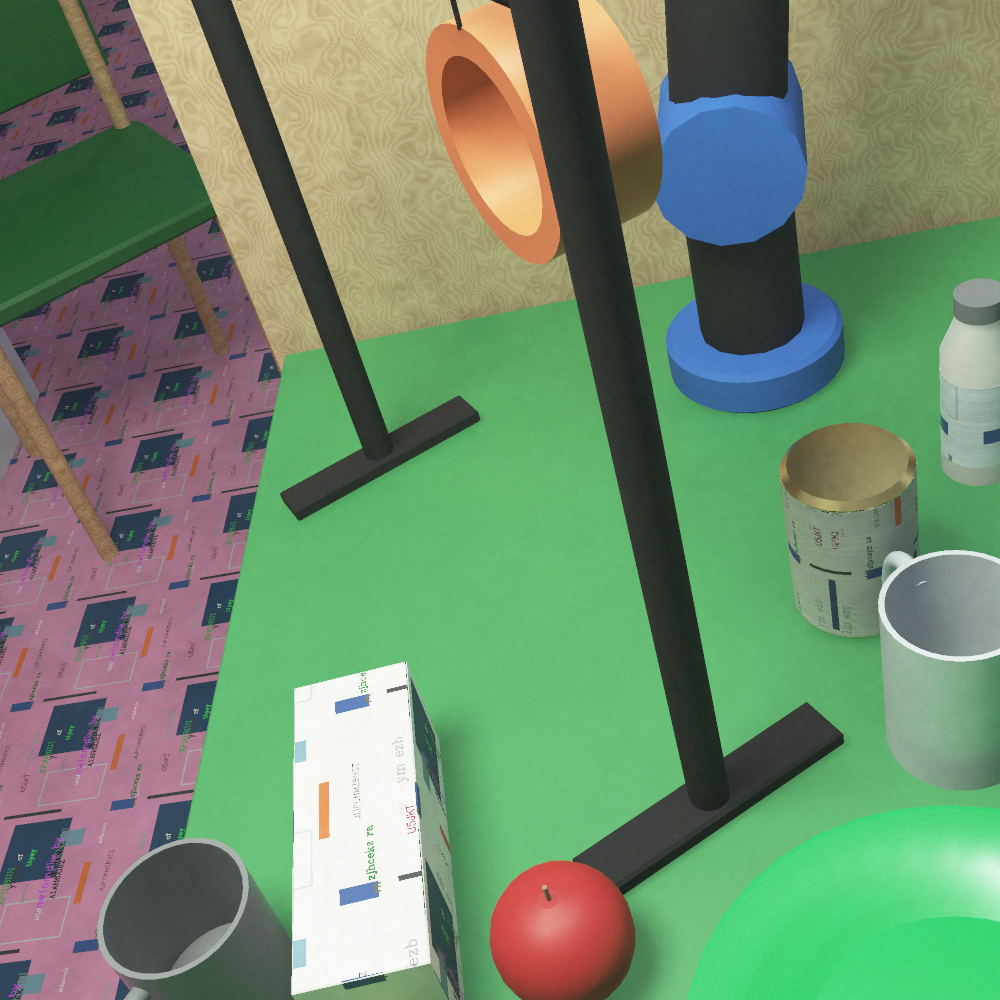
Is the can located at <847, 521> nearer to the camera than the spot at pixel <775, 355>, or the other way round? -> The can located at <847, 521>.
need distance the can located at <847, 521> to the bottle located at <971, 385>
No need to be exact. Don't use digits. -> Fifteen centimetres.
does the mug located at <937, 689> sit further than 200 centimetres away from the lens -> No.
